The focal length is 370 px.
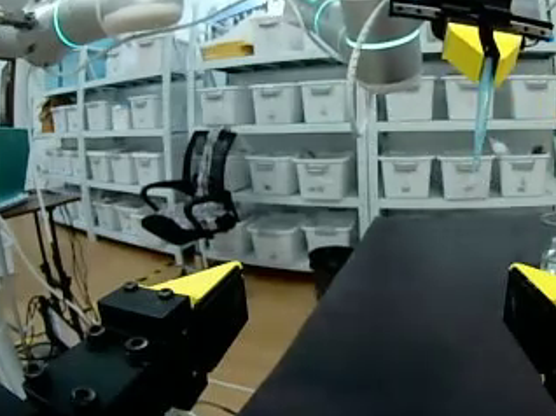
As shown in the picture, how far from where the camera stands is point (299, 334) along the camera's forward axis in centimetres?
37.8

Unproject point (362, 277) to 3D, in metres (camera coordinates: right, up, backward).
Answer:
(0.114, -0.098, -0.503)

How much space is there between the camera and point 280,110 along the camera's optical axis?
209.2 cm

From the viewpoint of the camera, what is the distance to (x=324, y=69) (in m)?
2.29

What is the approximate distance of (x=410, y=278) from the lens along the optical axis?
47.8 cm

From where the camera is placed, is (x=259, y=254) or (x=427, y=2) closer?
(x=427, y=2)

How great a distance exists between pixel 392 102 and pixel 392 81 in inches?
57.99

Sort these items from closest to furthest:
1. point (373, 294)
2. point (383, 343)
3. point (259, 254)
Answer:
1. point (383, 343)
2. point (373, 294)
3. point (259, 254)

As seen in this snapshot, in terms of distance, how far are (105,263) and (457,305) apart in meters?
2.77

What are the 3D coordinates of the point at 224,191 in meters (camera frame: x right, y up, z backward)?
(-0.291, 0.083, -1.995)

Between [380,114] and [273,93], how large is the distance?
63.1 cm

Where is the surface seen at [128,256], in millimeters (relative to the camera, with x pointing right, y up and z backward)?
(-1229, -423, -2824)

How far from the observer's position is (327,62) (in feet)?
6.77

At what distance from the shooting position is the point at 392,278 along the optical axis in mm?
486

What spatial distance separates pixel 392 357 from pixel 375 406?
71 mm

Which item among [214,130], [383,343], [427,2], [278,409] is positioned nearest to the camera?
[427,2]

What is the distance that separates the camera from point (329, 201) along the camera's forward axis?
2.05 m

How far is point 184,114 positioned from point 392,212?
1.64m

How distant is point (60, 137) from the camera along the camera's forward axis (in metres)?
3.30

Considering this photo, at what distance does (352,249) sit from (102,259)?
1982mm

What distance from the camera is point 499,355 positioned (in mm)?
276

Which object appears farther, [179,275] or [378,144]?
[179,275]
